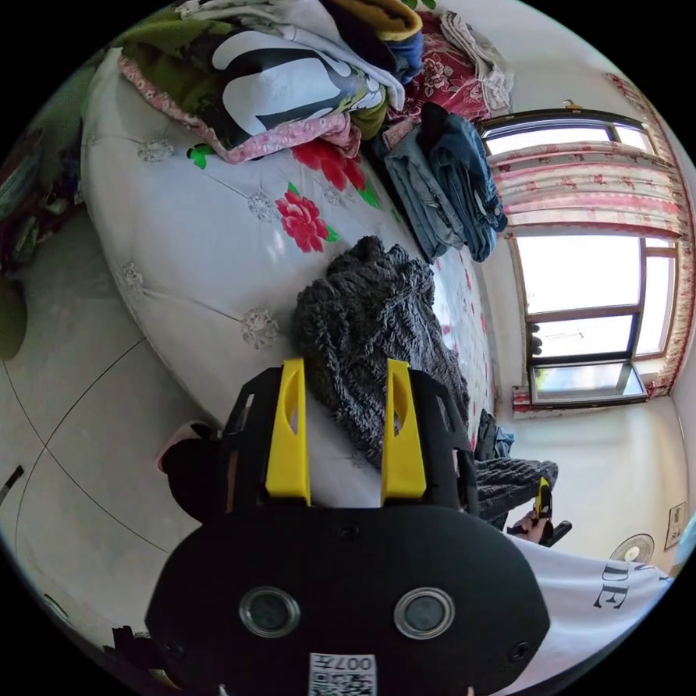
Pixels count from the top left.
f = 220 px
**Determine whether pixel (235, 265) is positioned at a distance of less than 0.3m from the camera. Yes or no?**
yes

**Can you measure pixel (428, 247) to pixel (328, 465)? No need to be exact.**
0.53m

**Report the depth value at pixel (191, 202). No need to be exact.**
0.13m

**Between pixel (504, 373) and pixel (191, 202), what's the distance? No need to be exact.**
2.68m

